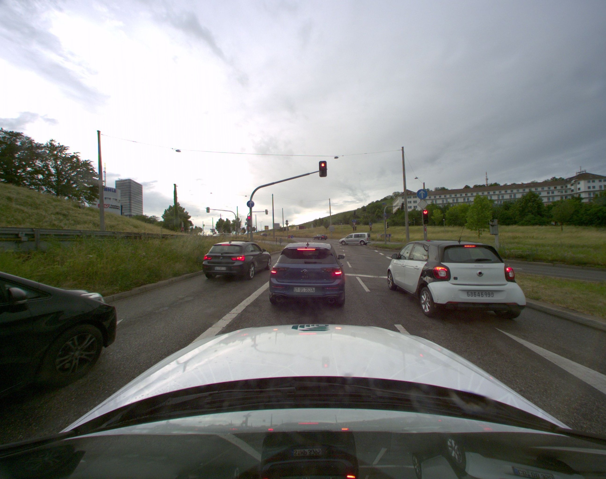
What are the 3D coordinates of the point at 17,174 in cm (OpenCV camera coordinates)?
(-4251, -924, 3323)

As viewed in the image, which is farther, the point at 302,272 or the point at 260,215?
the point at 260,215

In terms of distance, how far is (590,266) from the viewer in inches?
498

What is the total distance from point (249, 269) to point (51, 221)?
26.1 metres

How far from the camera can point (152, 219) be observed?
6535 cm

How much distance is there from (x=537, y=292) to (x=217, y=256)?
30.9ft

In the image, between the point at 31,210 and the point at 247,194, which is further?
the point at 31,210

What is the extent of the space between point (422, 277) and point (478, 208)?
41.6 meters

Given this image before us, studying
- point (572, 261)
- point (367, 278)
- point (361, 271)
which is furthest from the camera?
point (572, 261)

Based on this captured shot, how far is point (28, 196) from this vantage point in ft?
83.2

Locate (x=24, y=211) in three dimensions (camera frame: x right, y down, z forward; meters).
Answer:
(-25.93, -2.45, 20.83)

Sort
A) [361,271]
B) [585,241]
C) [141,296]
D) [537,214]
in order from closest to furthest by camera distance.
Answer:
1. [141,296]
2. [361,271]
3. [585,241]
4. [537,214]

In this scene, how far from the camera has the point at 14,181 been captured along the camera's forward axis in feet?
111

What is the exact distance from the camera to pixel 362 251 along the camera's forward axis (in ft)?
78.2

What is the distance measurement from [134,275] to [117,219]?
35.2m

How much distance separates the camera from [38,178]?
110 ft

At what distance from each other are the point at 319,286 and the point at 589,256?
1821cm

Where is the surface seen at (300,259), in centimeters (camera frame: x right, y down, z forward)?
(-15, 45, 478)

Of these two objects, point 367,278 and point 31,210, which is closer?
point 367,278

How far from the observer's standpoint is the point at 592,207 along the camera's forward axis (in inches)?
2107

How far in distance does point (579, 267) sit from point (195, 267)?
20.7 m

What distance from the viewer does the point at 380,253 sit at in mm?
21388

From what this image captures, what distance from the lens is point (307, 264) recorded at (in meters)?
4.83
